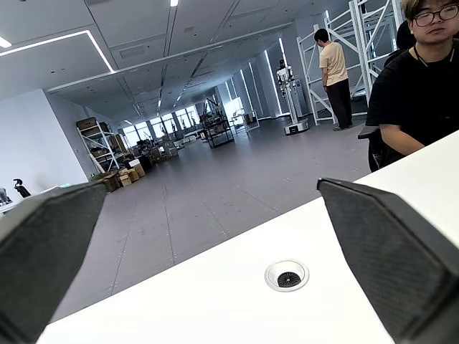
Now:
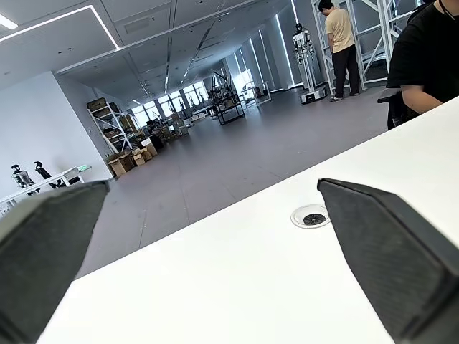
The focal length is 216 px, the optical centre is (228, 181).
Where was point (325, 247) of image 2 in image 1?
[298, 318]
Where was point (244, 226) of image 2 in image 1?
[216, 281]
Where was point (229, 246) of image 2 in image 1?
[199, 307]
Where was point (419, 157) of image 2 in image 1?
hidden
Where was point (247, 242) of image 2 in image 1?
[217, 303]
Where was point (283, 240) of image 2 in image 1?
[256, 304]
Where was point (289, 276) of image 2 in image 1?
out of view
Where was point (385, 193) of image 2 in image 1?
on the gripper
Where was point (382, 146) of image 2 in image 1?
hidden
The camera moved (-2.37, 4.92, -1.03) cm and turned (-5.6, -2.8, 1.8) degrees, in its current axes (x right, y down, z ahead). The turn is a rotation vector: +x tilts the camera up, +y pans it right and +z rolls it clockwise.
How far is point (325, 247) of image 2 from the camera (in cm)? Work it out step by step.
In image 1: (298, 318)
Lens distortion: small
With the camera's turn undone = (298, 318) rotated by (5.6, 2.8, -1.8) degrees = (310, 290)
Shift in y = 290 − 247 = 43 px
Pixels from centre = 290 − 181 = 109 px
Depth = (focal length × move down − pixels from centre × move ahead) / shift = (216 × 4.92 − 109 × (-1.03)) / 43 = (1062.72 − (-112.27)) / 43 = 1174.99 / 43 = 27.3 cm
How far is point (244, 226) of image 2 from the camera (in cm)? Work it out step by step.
In image 1: (216, 281)
Lens distortion: small
With the camera's turn undone = (216, 281) rotated by (5.6, 2.8, -1.8) degrees = (230, 256)
Shift in y = 256 − 226 = 30 px
Pixels from centre = 256 − 181 = 75 px
Depth = (focal length × move down − pixels from centre × move ahead) / shift = (216 × 4.92 − 75 × (-1.03)) / 30 = (1062.72 − (-77.25)) / 30 = 1139.97 / 30 = 38.0 cm
